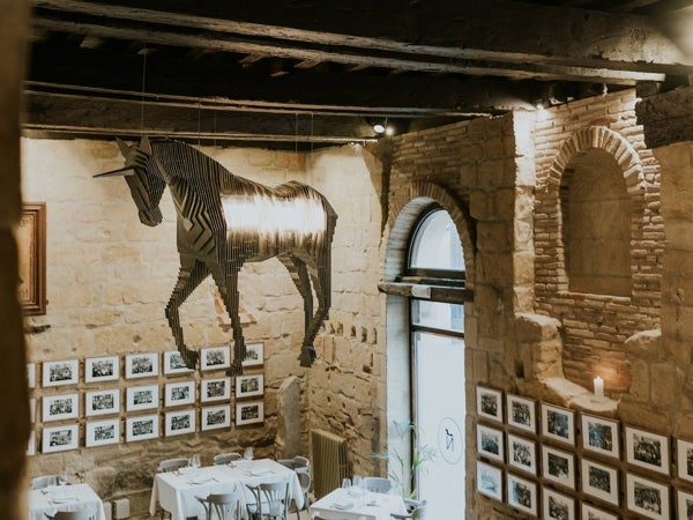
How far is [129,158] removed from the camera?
4.38m

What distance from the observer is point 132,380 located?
7.98 metres

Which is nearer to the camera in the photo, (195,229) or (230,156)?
(195,229)

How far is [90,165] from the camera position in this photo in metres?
7.70

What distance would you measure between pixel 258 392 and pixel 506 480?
351cm

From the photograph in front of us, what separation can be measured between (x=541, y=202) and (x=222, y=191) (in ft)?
8.55

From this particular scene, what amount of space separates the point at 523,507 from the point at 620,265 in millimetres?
2114

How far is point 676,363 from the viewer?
467 cm

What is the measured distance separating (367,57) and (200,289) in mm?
5171

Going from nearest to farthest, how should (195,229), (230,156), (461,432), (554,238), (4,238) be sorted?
(4,238) < (195,229) < (554,238) < (461,432) < (230,156)

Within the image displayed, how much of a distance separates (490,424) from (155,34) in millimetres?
4407

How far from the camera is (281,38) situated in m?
3.37

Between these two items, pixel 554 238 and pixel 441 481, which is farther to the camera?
pixel 441 481

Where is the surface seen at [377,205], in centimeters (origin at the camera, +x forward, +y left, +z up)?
(790, -32, 58)

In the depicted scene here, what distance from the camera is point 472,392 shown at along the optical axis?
652 cm

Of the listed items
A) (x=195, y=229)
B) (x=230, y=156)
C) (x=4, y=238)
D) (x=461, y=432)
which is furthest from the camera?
(x=230, y=156)

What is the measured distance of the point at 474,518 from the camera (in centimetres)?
649

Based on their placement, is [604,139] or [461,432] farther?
[461,432]

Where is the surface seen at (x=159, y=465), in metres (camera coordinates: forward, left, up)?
(7.77, 1.95, -2.15)

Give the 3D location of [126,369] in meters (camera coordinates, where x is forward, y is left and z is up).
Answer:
(7.92, 2.35, -1.16)

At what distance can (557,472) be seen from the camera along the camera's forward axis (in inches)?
222

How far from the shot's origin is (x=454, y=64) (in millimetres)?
3958

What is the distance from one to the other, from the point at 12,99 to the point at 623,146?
5039mm
